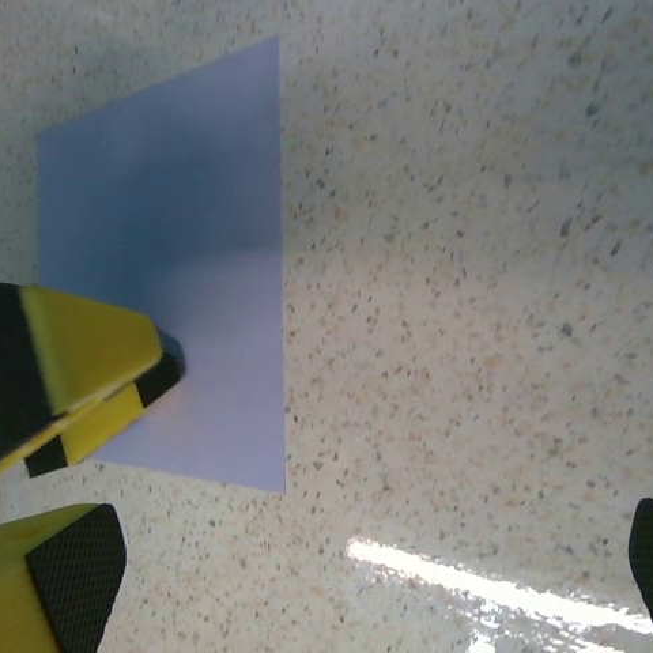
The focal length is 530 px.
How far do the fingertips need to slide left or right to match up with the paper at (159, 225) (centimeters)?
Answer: 10.8 centimeters left
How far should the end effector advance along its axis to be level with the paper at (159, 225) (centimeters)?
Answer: 19.4 centimeters
